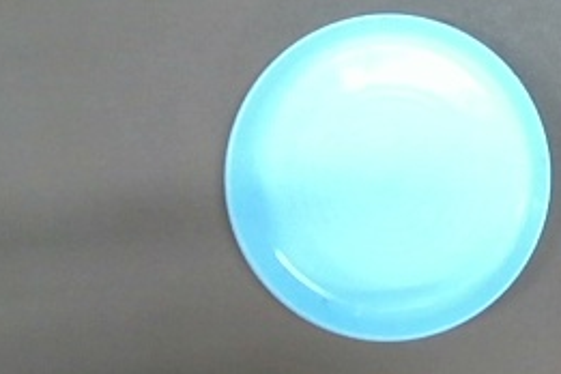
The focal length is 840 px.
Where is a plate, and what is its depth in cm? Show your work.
Pixel: (390, 179)
Edges: (224, 177), (551, 177)
Size in pixels = 551 - 224 = 327 px
Actual size ≈ 18.8 cm
Depth = focal length * actual size / size in pixels = 840 * 18.8 / 327 = 48.3 cm
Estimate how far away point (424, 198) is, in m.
0.492
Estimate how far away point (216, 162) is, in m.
0.486
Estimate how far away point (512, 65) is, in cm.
47.7
